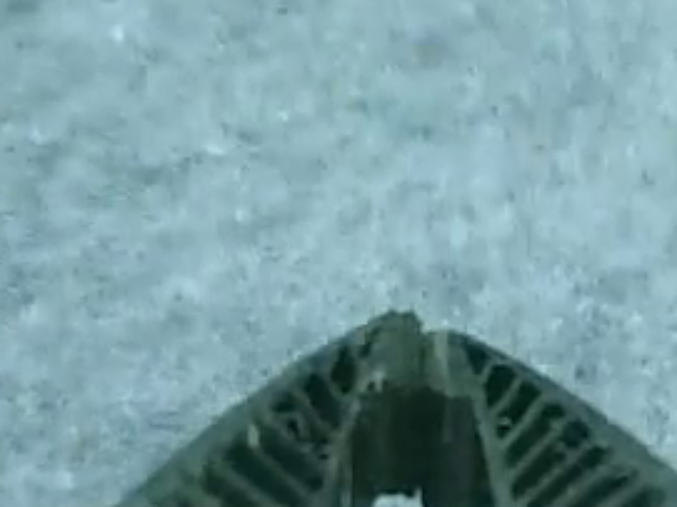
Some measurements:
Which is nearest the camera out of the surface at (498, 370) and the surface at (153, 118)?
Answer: surface at (498, 370)
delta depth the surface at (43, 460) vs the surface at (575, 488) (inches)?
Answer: 4.8
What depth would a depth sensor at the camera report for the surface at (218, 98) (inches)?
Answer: 8.9
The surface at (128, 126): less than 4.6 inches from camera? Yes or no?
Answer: no
